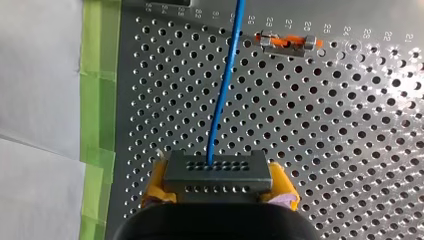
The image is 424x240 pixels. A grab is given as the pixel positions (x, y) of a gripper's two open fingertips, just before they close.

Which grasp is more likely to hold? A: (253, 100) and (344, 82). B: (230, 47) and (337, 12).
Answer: B

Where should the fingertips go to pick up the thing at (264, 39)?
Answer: [[283, 73], [290, 20]]

